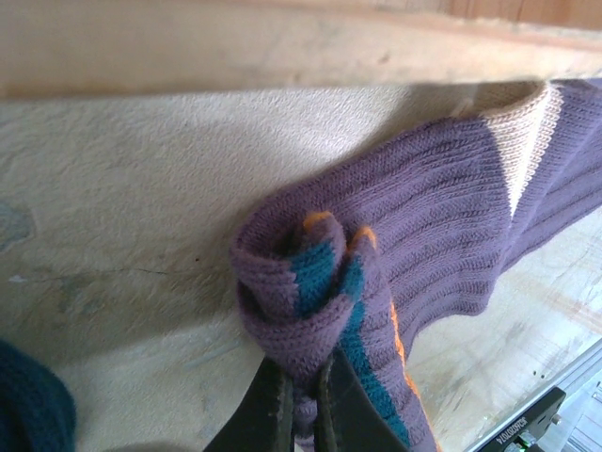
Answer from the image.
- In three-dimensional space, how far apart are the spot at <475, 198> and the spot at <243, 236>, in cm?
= 7.5
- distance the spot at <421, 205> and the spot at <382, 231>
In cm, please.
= 1.5
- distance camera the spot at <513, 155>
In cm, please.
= 10.8
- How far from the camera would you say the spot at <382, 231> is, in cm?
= 10.5
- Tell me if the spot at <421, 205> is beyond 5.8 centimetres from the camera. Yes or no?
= yes
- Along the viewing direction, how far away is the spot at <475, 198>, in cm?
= 11.4
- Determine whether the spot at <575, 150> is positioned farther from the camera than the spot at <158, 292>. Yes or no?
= yes
